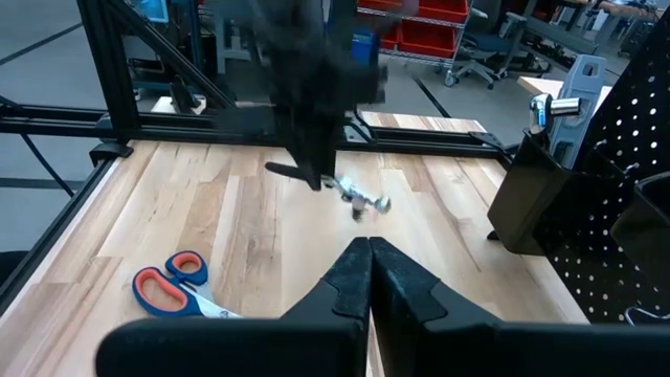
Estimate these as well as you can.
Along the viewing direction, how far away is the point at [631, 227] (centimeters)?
27.0
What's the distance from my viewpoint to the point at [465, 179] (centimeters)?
64.4
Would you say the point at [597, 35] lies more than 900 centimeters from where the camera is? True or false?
False
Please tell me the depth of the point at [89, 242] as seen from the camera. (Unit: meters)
0.414
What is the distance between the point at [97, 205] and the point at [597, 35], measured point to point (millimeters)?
4611
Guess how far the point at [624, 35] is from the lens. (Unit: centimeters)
361.0
